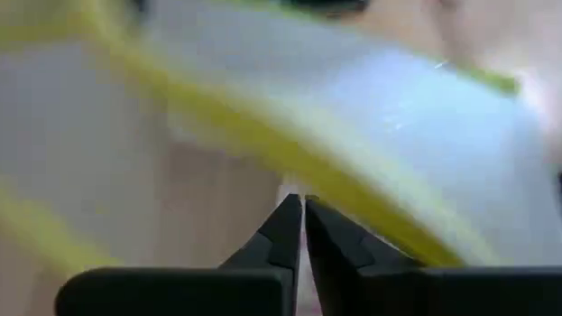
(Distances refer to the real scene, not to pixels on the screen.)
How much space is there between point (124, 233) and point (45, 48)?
160 millimetres

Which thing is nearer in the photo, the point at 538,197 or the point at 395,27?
the point at 538,197

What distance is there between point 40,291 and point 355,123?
8.10 inches

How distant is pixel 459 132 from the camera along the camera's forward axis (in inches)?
8.44

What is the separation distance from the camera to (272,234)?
0.237 feet

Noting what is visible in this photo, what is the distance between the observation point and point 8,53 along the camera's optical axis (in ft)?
0.698

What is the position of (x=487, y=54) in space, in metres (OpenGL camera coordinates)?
(0.190, 0.095, -0.266)

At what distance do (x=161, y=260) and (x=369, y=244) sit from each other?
0.133 metres

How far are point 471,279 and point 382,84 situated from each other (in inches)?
8.20

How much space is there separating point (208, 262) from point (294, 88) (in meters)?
0.122

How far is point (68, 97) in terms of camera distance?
0.202 m

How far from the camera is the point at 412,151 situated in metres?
0.201

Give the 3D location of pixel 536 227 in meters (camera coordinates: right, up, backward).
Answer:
(0.166, -0.045, -0.186)

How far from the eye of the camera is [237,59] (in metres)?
0.198

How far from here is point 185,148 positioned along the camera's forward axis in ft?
0.623

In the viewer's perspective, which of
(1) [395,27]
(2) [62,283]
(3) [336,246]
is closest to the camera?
(3) [336,246]

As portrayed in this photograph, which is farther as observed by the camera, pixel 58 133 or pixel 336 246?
pixel 58 133

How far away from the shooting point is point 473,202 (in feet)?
0.621

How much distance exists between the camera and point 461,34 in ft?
0.904

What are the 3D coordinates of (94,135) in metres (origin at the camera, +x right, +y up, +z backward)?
(-0.122, 0.014, -0.191)

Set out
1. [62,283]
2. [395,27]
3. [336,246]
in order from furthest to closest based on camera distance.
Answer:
1. [395,27]
2. [62,283]
3. [336,246]

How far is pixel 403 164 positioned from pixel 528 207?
8.8 cm

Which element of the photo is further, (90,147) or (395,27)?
(395,27)
